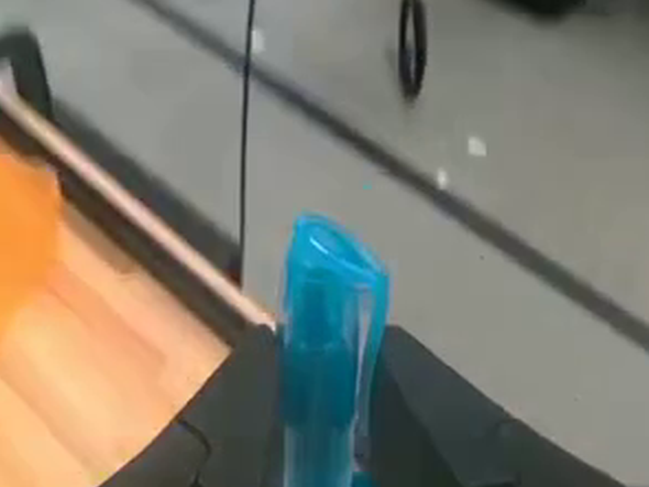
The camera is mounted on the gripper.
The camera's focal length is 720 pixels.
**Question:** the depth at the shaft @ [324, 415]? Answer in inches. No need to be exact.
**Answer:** ~4 inches

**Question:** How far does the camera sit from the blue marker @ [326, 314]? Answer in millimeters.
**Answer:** ~98 millimeters

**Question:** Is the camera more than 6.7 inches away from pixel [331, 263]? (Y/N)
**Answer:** N

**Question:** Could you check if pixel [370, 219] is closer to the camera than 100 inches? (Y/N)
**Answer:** Y

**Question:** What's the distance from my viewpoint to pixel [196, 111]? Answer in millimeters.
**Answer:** ~1901 millimeters

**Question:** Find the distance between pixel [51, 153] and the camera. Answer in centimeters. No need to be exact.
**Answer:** ~59 centimeters

